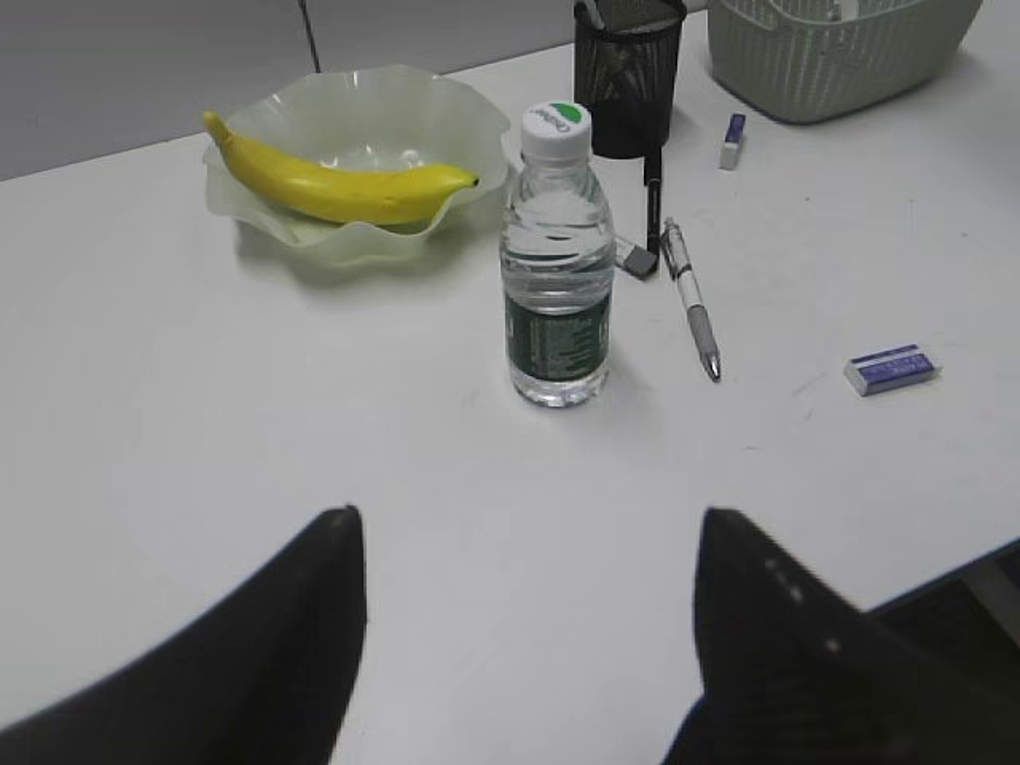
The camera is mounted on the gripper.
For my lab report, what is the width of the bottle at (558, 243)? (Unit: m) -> 0.055 m
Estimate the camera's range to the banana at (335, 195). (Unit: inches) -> 21.5 in
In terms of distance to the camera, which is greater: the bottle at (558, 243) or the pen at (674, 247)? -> the pen
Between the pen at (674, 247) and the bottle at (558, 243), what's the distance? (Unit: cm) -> 18.4 cm
